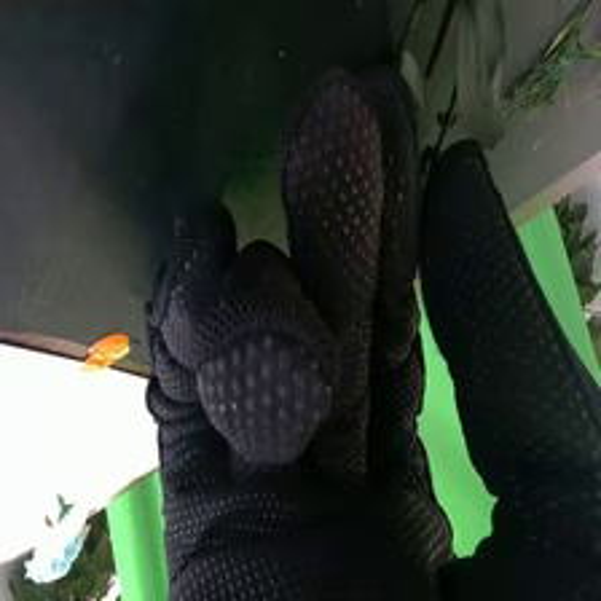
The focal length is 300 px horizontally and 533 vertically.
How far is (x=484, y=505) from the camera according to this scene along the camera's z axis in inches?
44.41

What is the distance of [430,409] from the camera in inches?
46.48

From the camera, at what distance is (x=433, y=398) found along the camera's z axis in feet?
3.893

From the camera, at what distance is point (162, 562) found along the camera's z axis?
1.232 m

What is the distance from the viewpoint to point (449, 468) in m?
1.147

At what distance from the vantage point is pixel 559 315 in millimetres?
1144

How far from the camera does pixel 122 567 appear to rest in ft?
3.967
